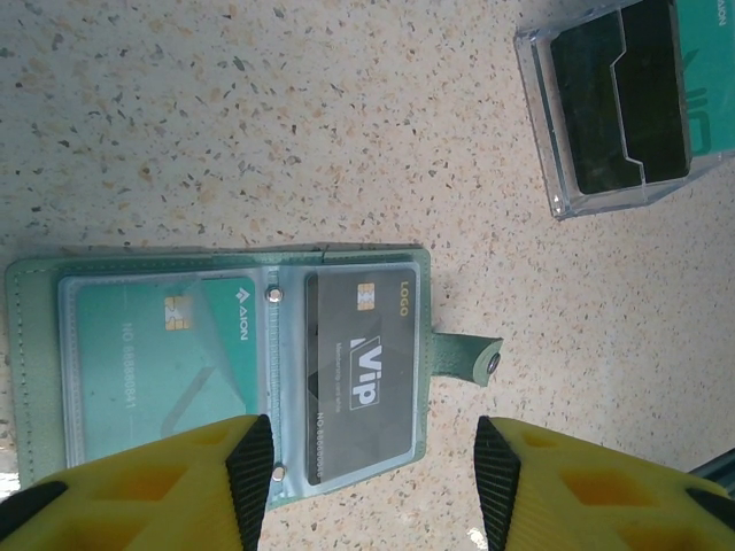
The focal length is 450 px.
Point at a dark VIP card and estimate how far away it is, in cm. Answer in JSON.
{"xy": [361, 312], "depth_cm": 18.4}
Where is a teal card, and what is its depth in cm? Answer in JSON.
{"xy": [167, 362], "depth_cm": 14.4}
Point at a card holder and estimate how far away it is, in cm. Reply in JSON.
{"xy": [39, 284], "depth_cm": 13.2}
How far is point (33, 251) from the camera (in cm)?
13.2
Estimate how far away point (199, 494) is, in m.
0.061
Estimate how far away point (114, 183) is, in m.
0.142
